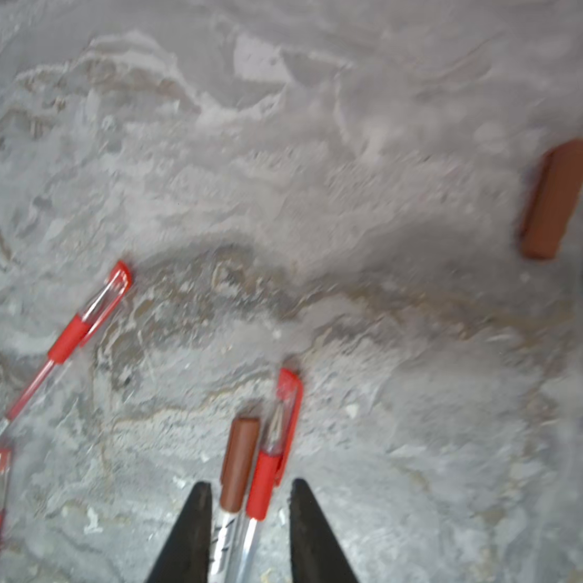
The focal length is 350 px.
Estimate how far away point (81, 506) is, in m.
0.203
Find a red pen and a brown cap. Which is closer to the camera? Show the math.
Red pen: pixel (91, 316), depth ≈ 19.4 cm
Brown cap: pixel (243, 439), depth ≈ 16.6 cm
Compare the depths: 16.6 < 19.4
Closer to the camera: brown cap
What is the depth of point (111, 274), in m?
0.190
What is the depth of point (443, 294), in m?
0.152
